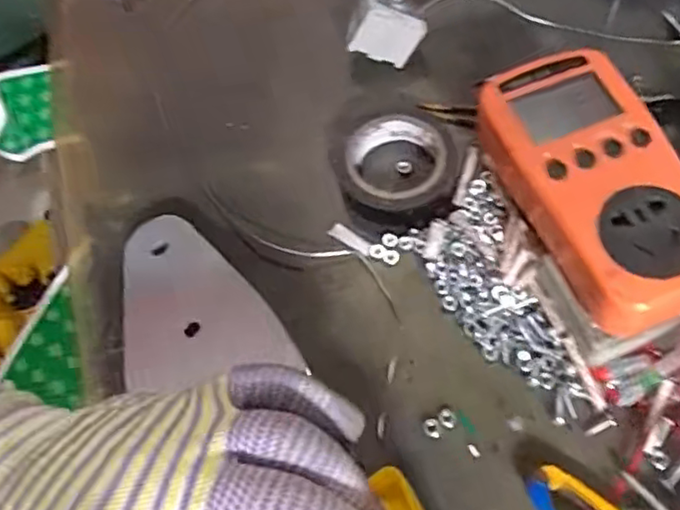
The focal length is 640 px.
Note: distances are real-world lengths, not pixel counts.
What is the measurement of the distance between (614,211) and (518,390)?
0.307ft

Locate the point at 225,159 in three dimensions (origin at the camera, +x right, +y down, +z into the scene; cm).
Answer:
(-6.0, -5.3, 35.9)

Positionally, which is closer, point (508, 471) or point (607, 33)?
point (508, 471)

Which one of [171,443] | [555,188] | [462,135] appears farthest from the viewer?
[462,135]

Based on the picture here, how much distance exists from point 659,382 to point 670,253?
6.6cm

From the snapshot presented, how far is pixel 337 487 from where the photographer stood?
21.6 cm

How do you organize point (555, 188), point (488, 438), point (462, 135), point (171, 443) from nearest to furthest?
1. point (171, 443)
2. point (555, 188)
3. point (488, 438)
4. point (462, 135)

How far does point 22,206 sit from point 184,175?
1061 mm

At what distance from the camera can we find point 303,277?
1.065 feet

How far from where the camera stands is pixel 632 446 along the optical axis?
0.265 metres

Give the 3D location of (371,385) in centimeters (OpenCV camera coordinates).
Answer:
(1.6, 5.8, 29.3)

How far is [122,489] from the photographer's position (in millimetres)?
210

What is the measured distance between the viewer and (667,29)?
13.95 inches

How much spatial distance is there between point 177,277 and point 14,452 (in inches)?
3.82

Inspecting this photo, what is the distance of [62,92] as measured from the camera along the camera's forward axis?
393mm

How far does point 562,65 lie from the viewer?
280 millimetres

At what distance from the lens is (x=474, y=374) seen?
29.0 cm

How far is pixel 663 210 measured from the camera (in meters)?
0.239

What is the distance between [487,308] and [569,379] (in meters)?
0.050

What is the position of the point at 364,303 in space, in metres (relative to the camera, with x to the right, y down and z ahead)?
(0.014, 0.023, 0.311)

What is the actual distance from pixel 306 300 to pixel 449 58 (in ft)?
0.536

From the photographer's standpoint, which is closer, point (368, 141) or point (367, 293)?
point (367, 293)

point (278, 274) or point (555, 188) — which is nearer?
point (555, 188)
